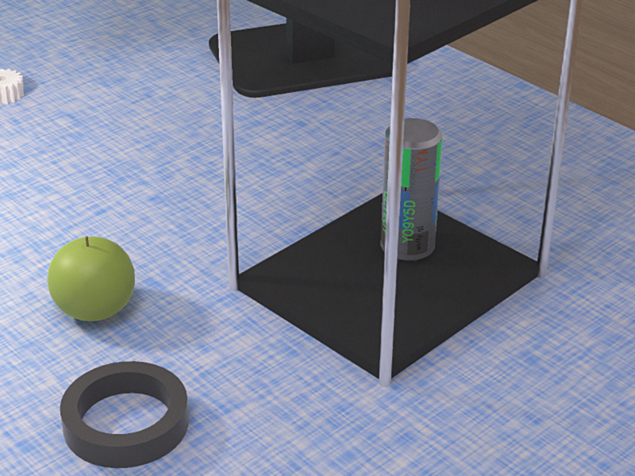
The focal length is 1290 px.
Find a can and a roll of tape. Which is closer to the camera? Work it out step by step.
Can: pixel (416, 189), depth: about 119.4 cm
Roll of tape: pixel (127, 443), depth: about 102.2 cm
Comparison: 102.2 < 119.4
Closer to the camera: roll of tape
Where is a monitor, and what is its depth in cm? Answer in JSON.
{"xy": [294, 60], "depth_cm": 159.2}
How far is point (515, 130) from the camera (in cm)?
148.2
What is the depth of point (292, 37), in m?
1.57
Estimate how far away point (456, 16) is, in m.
0.99
